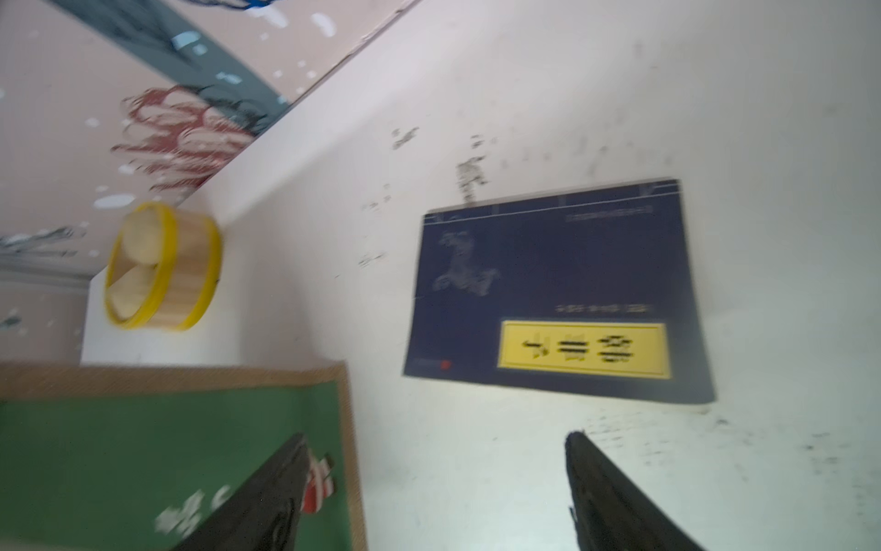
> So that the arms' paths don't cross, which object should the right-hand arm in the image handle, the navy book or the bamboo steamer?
the navy book
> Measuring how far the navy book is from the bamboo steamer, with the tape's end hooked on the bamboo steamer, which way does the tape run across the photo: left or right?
right
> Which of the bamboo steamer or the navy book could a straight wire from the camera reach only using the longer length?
the bamboo steamer
